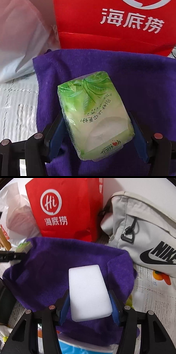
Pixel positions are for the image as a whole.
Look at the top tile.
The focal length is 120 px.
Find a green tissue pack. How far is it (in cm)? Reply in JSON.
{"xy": [95, 116], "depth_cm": 10.0}
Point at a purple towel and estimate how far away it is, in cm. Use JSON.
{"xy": [148, 83], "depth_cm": 20.7}
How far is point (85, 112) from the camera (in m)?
0.103
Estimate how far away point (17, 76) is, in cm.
16.3
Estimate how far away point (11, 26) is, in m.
0.107
